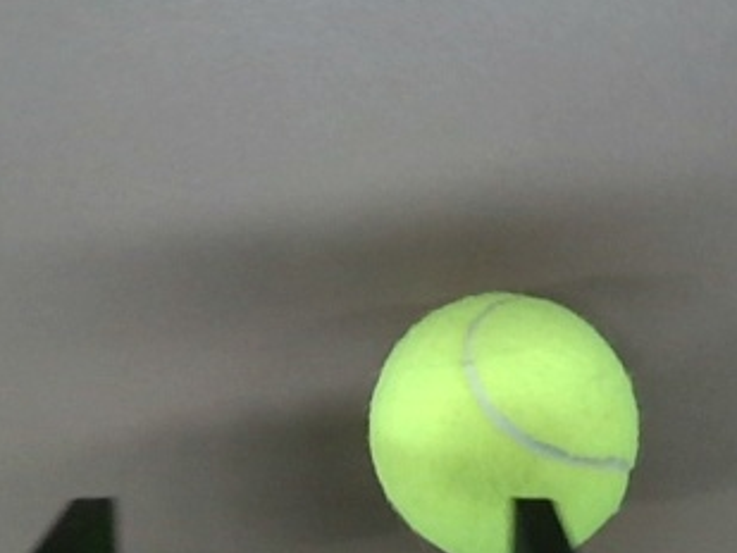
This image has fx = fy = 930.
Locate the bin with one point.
I can't spot any bin.
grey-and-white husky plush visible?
no
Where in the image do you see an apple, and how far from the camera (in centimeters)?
The camera can't see the apple from here.
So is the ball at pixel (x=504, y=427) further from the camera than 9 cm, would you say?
yes
